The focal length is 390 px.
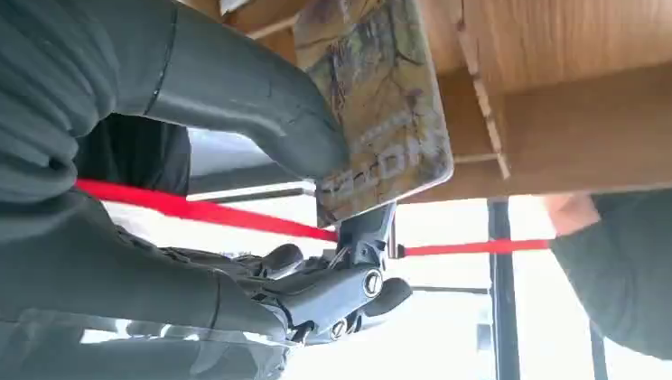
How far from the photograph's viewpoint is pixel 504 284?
321.1 centimetres

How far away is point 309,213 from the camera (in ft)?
11.154

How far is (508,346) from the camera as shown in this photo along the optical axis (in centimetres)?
310.2

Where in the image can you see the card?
(380, 92)

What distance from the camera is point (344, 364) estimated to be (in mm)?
3670

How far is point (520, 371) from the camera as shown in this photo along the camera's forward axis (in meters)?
3.066
